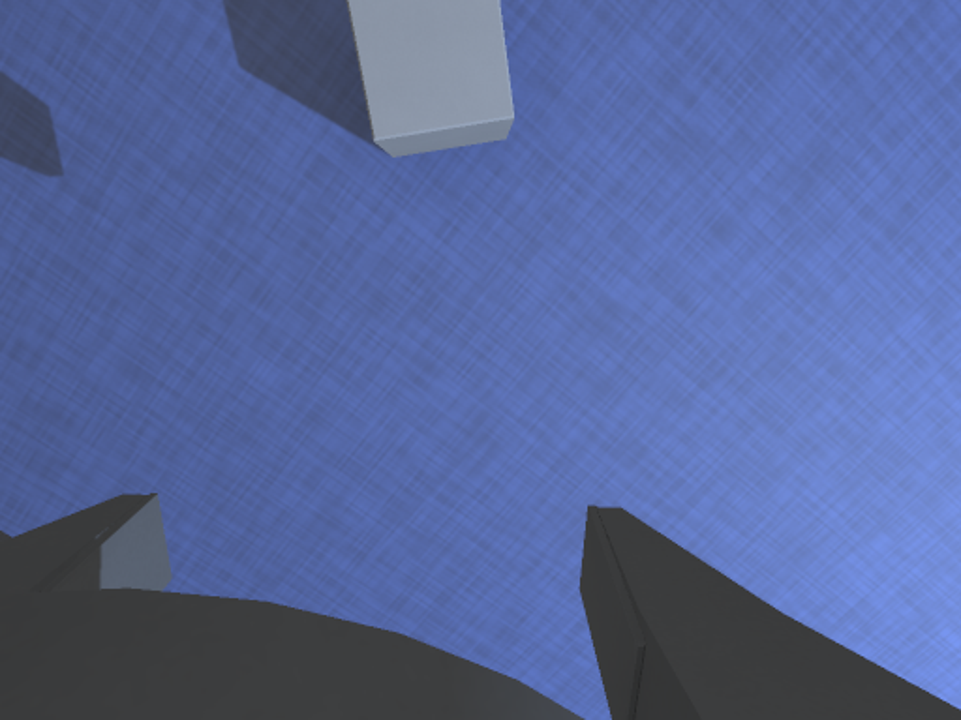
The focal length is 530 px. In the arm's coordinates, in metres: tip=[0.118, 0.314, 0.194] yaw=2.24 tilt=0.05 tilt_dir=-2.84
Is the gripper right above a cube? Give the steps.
Cube: at (432, 72)
Where the gripper would land: (429, 363)
Error right in the image ≈ 0.003 m
Error up in the image ≈ 0.094 m
Image right, in the arm's axes = (cos(yaw), sin(yaw)) = (cos(2.24), sin(2.24)) = (-0.620, 0.784)
Image up, in the arm's axes = (-sin(yaw), cos(yaw)) = (-0.784, -0.620)
Move = error right * image right + error up * image up = 0.003 * (-0.620, 0.784) + 0.094 * (-0.784, -0.620) = (-0.076, -0.056) m
New position = tip + move = (0.118, 0.314) + (-0.076, -0.056) = (0.042, 0.258) m
Distance to move = sqrt((-0.076)^2 + (-0.056)^2) = 0.094 m
Lined up (within 0.02 m)? 0.094 >= 0.02, so no
